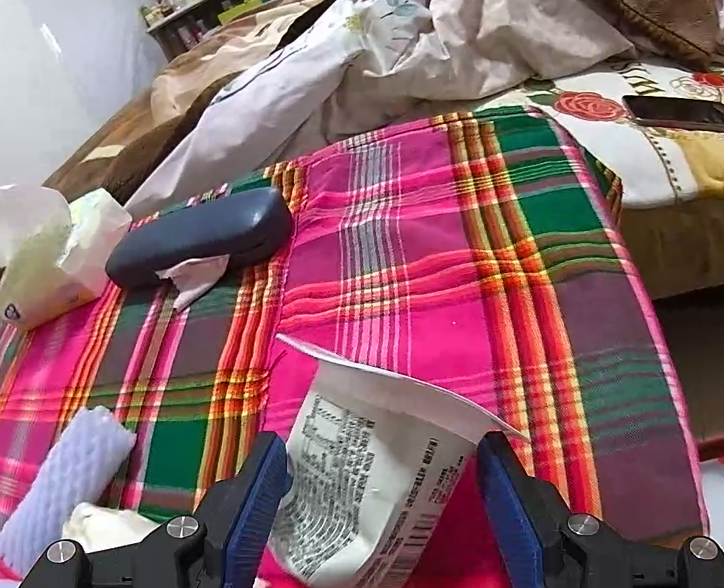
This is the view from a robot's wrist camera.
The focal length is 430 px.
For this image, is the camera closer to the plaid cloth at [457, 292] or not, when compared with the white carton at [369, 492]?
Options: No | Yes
No
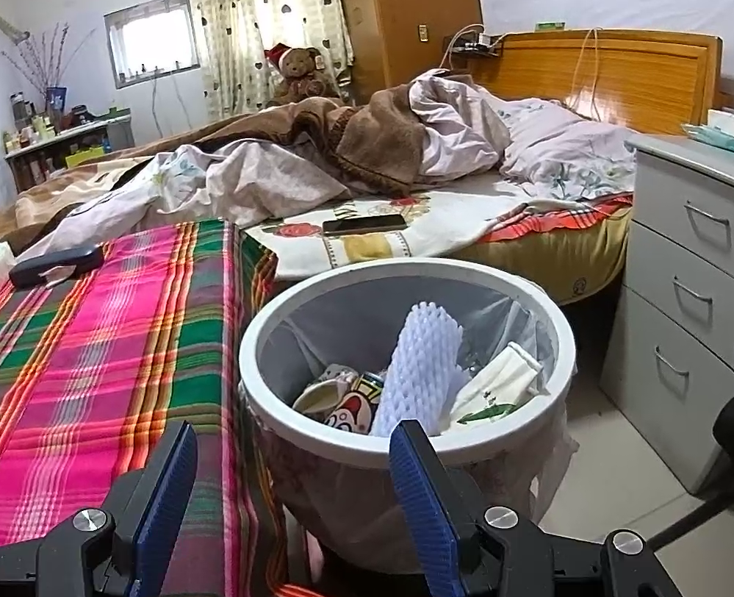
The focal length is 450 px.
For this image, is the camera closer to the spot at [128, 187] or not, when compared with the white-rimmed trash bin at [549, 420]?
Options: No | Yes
No
